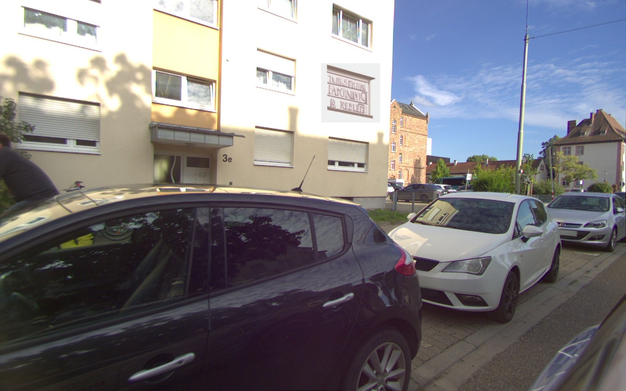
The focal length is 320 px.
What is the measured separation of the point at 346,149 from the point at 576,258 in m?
9.21

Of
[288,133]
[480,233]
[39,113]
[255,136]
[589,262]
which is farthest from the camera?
[288,133]

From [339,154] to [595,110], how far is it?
82.4 m

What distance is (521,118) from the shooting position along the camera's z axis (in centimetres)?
1928

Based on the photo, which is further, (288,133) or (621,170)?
(621,170)

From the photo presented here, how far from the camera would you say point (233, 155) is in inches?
449

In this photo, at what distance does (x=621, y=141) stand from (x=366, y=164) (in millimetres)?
76284

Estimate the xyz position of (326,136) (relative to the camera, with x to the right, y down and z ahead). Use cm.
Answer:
(76, -226, 1380)

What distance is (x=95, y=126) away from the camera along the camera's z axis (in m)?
9.10

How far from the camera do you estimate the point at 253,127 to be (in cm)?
1178

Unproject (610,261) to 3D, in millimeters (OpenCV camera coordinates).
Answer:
(6523, 1455, 6992)

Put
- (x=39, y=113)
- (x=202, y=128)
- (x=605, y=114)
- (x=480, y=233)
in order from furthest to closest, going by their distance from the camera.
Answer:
1. (x=605, y=114)
2. (x=202, y=128)
3. (x=39, y=113)
4. (x=480, y=233)

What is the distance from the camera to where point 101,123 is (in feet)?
29.8

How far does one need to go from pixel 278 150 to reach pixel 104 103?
19.1 feet

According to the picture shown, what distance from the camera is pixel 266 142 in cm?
1226

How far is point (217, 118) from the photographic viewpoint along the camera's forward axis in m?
11.3

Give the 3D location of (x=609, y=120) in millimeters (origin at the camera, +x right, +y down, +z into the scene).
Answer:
(62635, -14365, 67354)

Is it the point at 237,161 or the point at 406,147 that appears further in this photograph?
the point at 406,147

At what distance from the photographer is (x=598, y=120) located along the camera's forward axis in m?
69.0

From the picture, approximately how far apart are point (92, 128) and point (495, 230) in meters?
10.00

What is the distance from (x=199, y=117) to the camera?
1094cm

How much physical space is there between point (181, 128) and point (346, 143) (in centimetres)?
765

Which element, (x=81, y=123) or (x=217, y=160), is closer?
(x=81, y=123)
